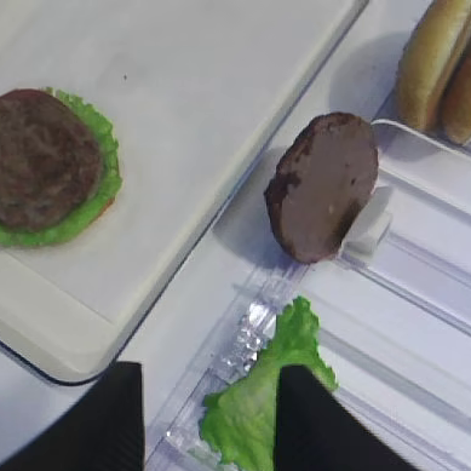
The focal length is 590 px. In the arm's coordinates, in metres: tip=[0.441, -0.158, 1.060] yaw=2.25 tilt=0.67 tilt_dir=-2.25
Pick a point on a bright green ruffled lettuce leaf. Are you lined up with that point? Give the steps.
Bright green ruffled lettuce leaf: pixel (259, 391)
Spot straight below the gripper: (278, 424)
Offset right in the picture ≈ -0.006 m
Offset up in the picture ≈ 0.014 m
Picture right, in the arm's axes = (cos(yaw), sin(yaw)) = (cos(2.25), sin(2.25)) = (-0.628, 0.778)
Picture up, in the arm's axes = (-sin(yaw), cos(yaw)) = (-0.778, -0.628)
Move = offset right · picture right + offset up · picture up = -0.006 · (-0.628, 0.778) + 0.014 · (-0.778, -0.628) = (-0.007, -0.013) m
Goal = tip + move = (0.441, -0.158) + (-0.007, -0.013) = (0.434, -0.171) m
Length of the move = √((-0.007)² + (-0.013)²) = 0.015 m
Lined up (within 0.02 m)? 0.015 < 0.02, so yes
